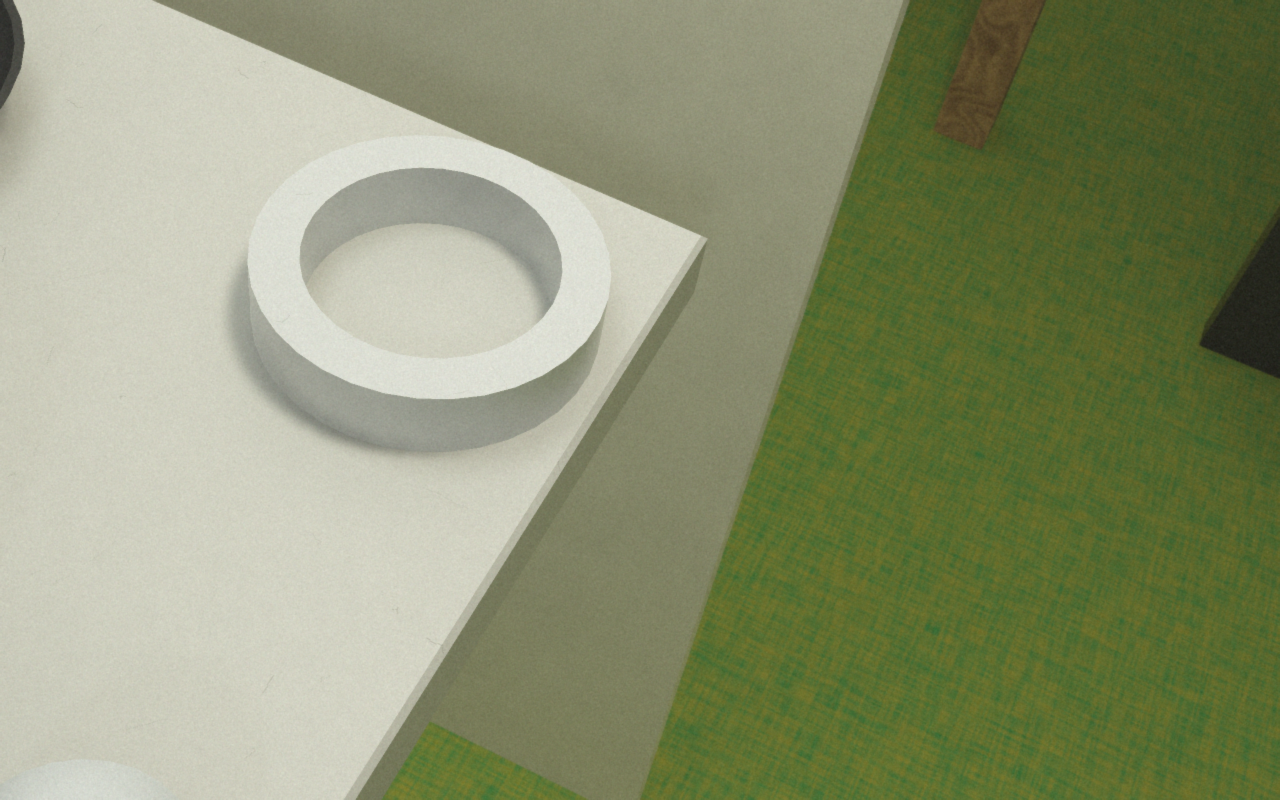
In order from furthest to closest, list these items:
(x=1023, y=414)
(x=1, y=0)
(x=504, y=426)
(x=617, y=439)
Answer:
(x=1023, y=414), (x=617, y=439), (x=1, y=0), (x=504, y=426)

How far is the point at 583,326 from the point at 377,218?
85mm

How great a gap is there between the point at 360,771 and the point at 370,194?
18.4 cm

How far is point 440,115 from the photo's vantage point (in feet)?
2.758

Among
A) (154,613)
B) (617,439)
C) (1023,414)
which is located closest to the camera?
(154,613)

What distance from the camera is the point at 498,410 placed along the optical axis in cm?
45.3

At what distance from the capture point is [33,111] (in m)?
0.521

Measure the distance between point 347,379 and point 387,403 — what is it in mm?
13

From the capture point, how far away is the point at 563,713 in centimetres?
122.4

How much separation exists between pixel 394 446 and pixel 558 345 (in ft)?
0.178

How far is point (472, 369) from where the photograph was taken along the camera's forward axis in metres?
0.450

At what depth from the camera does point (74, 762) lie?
1.114 ft

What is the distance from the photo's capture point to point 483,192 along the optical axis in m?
0.502

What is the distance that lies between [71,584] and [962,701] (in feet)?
3.621

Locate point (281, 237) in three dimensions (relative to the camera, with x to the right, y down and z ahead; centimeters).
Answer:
(-10.4, -4.7, 47.0)

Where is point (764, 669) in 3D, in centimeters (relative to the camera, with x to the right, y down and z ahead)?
(10.7, 23.2, 140.4)

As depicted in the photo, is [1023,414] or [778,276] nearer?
[778,276]

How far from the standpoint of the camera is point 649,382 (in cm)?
91.7

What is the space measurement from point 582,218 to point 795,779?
0.937 metres

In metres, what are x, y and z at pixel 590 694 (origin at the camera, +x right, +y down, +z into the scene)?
(-0.036, 0.215, 1.187)

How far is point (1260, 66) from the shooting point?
6.769 ft

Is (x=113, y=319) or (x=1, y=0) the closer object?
(x=113, y=319)
